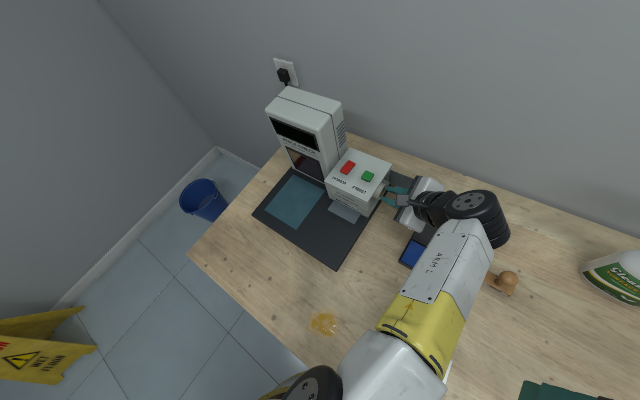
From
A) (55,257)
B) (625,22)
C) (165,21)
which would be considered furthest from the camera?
(55,257)

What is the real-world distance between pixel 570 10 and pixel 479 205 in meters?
0.304

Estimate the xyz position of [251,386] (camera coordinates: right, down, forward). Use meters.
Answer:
(-0.375, 1.021, 1.300)

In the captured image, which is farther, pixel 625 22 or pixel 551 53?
pixel 551 53

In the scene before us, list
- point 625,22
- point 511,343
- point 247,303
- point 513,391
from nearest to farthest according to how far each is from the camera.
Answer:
point 625,22 → point 513,391 → point 511,343 → point 247,303

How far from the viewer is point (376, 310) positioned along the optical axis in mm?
565

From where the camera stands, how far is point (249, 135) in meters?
1.478

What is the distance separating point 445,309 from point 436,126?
50.8 cm

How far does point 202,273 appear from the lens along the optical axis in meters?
1.678

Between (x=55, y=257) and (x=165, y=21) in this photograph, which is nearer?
(x=165, y=21)

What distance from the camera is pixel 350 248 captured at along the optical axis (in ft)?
2.062

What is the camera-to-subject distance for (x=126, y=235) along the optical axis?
1.852 m

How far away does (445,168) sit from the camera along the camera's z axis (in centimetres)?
71.3

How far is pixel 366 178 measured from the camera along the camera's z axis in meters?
0.598

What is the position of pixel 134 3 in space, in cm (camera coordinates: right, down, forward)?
(-80.4, -85.1, 102.9)

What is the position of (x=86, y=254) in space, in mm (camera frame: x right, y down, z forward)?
(-1665, 389, 1693)

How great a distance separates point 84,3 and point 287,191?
151.4 centimetres

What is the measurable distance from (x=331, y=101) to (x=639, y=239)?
2.504 feet

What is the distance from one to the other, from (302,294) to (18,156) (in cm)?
171.3

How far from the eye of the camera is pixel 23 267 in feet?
4.741

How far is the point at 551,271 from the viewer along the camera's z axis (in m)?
0.538

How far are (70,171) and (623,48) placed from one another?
221.9 cm

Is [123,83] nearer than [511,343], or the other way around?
[511,343]
